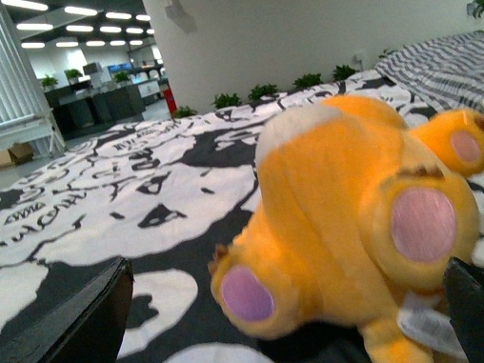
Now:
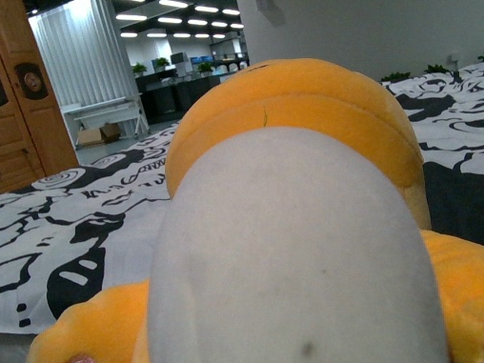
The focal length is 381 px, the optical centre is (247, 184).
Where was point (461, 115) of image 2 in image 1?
hidden
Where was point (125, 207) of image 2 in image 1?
out of view
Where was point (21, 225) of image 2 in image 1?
out of view
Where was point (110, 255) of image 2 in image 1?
out of view
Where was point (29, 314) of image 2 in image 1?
out of view
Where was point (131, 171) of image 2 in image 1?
out of view
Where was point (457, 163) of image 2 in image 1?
hidden
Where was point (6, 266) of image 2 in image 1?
out of view
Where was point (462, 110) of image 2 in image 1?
hidden
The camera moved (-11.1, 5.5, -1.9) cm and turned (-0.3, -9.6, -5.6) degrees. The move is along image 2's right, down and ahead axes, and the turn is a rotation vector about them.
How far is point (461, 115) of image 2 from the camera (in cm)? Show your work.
Same point in image 1: hidden, so can't triangulate
Depth ~ 62.7 cm
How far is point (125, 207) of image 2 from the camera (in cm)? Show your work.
Same point in image 1: out of view, so can't triangulate
Depth ~ 56.3 cm
